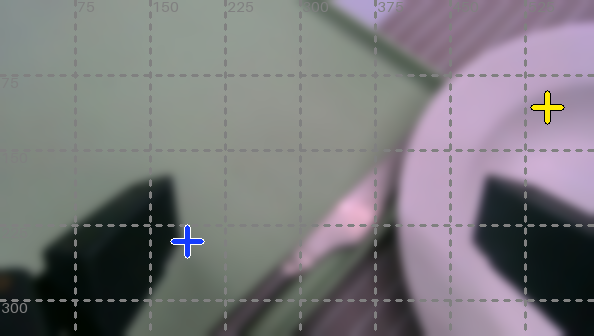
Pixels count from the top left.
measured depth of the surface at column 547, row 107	153 mm
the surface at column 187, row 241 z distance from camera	164 mm
